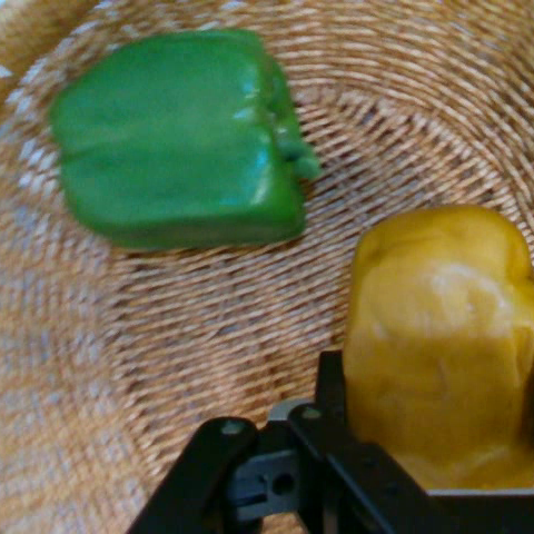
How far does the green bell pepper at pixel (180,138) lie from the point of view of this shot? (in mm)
203mm
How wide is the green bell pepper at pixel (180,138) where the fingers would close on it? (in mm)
79mm
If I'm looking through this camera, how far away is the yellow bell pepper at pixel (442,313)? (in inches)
6.1in
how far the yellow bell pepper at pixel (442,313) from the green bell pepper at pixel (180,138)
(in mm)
98mm
